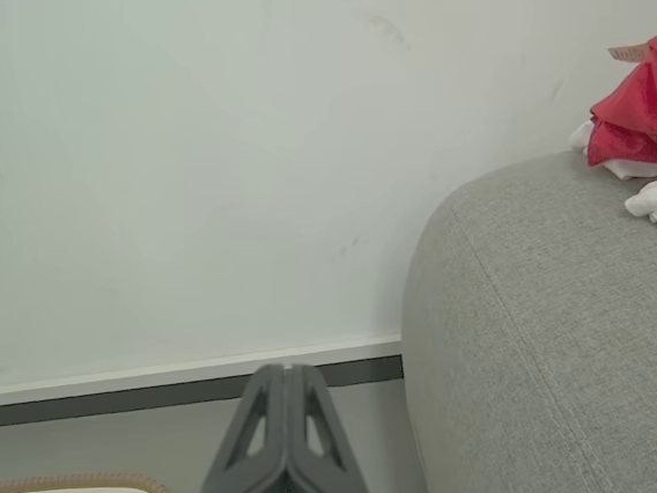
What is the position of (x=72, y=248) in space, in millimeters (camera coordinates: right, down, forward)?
(-300, 1, 648)

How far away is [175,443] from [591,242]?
1.855 feet

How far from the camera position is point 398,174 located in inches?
24.91

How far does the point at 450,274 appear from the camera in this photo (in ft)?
1.353

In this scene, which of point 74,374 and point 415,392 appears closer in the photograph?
point 415,392

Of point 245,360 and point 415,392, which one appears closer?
point 415,392

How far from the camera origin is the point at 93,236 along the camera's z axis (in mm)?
643

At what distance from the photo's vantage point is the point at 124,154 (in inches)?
23.75

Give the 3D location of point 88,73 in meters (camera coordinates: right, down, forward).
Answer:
(-0.235, -0.167, 0.567)

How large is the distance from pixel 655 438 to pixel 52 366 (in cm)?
71.3

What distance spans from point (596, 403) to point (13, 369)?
2.382ft

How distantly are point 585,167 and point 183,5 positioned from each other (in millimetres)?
377

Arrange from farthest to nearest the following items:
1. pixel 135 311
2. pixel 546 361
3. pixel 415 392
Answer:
pixel 135 311
pixel 415 392
pixel 546 361

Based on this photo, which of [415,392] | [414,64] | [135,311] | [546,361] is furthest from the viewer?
[135,311]

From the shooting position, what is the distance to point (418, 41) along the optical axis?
575mm

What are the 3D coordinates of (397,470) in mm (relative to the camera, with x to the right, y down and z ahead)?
(80, 259, 629)

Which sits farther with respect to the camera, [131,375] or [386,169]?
[131,375]

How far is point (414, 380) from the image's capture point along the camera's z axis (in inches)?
18.65

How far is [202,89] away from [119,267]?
0.759 ft

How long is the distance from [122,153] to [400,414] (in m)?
0.451

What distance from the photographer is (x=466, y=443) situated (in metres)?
0.320

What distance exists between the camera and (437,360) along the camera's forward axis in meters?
0.389

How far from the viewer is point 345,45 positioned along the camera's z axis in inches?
22.52
